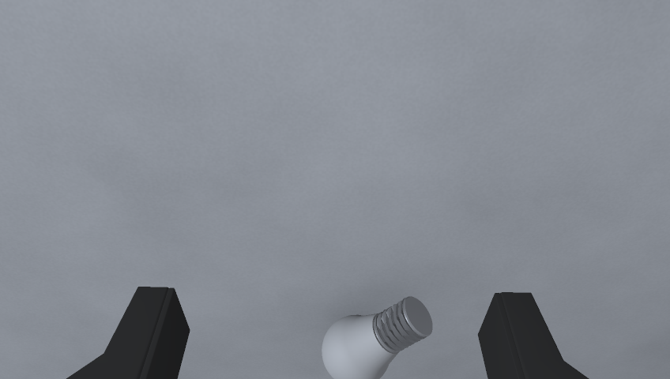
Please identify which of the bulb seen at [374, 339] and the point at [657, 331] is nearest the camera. the bulb seen at [374, 339]
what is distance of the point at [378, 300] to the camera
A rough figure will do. roughly 0.17 metres
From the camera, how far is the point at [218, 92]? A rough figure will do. roughly 0.11 metres
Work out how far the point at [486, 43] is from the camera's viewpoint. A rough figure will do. roughly 0.10 metres
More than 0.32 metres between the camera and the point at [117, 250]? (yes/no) no
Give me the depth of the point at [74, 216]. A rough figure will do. roughly 0.13 metres
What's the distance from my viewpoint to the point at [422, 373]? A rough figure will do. roughly 0.21 metres
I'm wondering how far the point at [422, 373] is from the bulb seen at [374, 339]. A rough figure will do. roughly 0.07 metres
